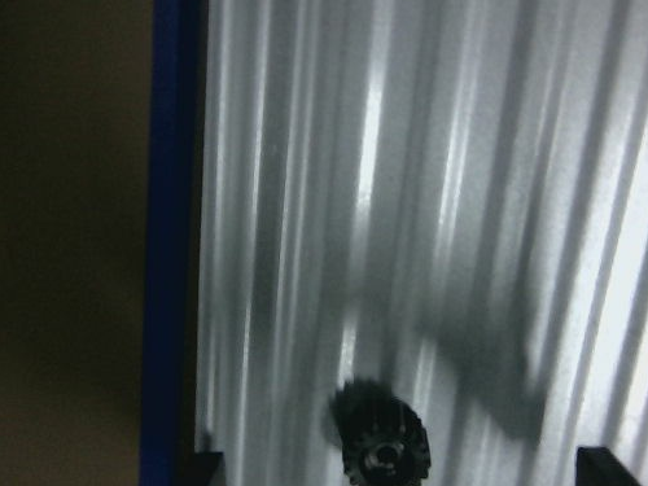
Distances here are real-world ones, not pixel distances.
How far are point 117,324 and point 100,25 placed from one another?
0.238ft

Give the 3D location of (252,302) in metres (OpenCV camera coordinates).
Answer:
(-0.018, 0.015, 0.154)

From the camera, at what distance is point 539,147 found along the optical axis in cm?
14.2

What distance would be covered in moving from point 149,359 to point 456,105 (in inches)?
3.98

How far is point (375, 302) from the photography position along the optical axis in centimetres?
15.4

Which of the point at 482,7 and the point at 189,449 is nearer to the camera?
the point at 482,7

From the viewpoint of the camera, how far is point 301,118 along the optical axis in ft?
0.465

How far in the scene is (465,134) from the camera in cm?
14.2

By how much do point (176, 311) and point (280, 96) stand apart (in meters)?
0.060

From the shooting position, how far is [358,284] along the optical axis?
15.3cm

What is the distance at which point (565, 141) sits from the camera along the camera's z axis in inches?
5.59

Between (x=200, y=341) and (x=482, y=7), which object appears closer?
(x=482, y=7)

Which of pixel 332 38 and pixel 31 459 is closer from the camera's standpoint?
pixel 332 38

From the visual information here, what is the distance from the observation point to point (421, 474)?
152mm

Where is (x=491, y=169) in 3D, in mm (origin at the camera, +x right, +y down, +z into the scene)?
(40, -18, 144)

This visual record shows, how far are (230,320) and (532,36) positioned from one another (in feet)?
0.328

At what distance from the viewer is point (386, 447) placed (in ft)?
0.505

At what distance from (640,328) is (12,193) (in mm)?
162

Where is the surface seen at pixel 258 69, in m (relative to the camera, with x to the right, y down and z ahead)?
(-0.015, -0.040, 0.139)

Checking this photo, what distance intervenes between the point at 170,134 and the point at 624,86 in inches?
4.21

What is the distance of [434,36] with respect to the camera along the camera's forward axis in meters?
0.136
